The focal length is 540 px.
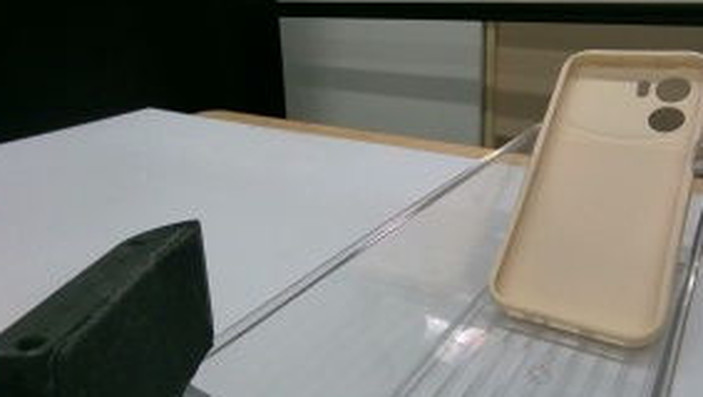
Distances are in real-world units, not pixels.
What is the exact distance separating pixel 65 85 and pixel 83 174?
3.740 ft

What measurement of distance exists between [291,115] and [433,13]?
35.83 inches

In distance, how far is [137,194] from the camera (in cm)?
44.8

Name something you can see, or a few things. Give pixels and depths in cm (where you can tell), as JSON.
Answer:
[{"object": "long clear plastic tray", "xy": [411, 380]}, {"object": "beige phone case", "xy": [604, 199], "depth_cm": 25.8}]

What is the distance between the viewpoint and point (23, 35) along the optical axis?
139.7cm

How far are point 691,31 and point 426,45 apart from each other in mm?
711

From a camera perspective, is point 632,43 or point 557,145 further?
point 632,43

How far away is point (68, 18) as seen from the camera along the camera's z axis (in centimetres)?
146.2

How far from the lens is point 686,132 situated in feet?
0.850

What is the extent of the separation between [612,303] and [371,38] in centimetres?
157.8

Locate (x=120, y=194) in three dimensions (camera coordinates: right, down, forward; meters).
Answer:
(-0.181, -0.003, 0.450)

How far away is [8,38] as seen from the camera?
1375mm

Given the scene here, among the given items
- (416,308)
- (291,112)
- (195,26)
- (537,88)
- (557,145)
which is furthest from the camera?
(291,112)

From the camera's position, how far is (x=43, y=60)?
1439 mm

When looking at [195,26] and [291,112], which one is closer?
[195,26]

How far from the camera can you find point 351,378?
0.629 feet

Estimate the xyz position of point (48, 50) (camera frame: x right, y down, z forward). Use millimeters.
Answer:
(-751, -370, 1445)

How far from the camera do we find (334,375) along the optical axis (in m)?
0.184
